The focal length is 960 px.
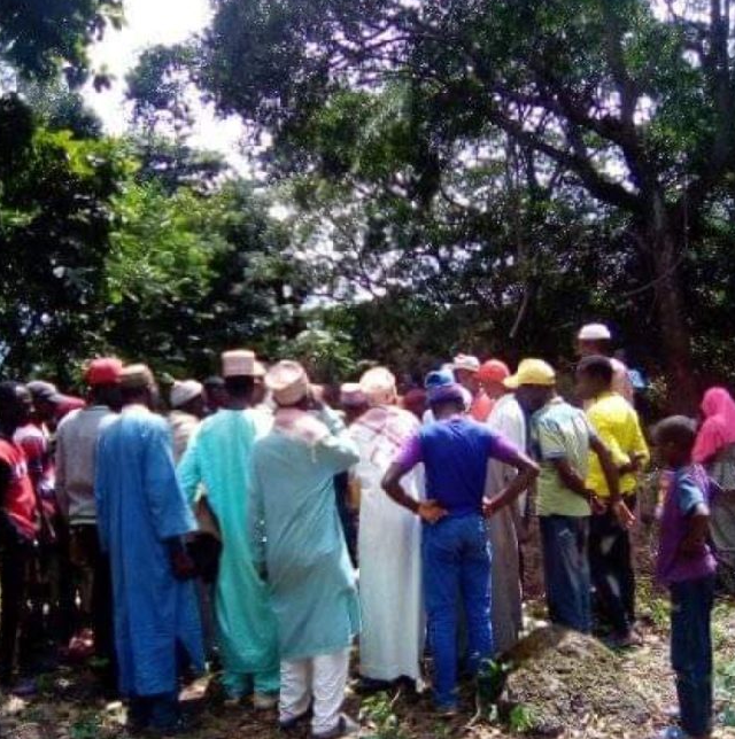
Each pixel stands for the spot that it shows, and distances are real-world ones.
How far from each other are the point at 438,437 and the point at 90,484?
2064 mm

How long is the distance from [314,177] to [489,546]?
35.8 ft

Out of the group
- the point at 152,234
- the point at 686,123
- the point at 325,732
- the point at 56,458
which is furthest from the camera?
the point at 152,234

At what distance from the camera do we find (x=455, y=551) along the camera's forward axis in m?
4.80

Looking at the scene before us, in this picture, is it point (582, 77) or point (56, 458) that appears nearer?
point (56, 458)

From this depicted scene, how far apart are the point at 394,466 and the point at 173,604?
1.31m

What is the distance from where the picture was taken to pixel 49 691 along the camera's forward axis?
536 centimetres

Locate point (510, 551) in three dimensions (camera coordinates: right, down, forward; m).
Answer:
(0.84, 1.07, 5.59)

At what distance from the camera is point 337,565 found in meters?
4.65

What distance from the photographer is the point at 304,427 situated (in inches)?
181

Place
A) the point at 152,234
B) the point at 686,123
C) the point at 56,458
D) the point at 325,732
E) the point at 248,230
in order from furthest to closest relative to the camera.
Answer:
the point at 248,230
the point at 152,234
the point at 686,123
the point at 56,458
the point at 325,732

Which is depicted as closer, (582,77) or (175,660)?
(175,660)

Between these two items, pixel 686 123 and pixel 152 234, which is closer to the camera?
pixel 686 123

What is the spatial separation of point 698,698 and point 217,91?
10314 millimetres

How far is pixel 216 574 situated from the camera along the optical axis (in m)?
5.08

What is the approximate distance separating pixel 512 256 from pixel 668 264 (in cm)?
268

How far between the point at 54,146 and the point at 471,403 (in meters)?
5.01

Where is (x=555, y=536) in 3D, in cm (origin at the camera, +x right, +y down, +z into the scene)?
(109, 97, 555)

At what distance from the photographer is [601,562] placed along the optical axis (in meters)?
5.94

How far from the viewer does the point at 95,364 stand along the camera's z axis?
5.25 metres

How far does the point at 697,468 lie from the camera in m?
4.74

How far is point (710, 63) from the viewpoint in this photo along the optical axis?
1055cm

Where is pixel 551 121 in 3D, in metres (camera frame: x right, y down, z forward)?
(2.57, -3.46, 13.33)
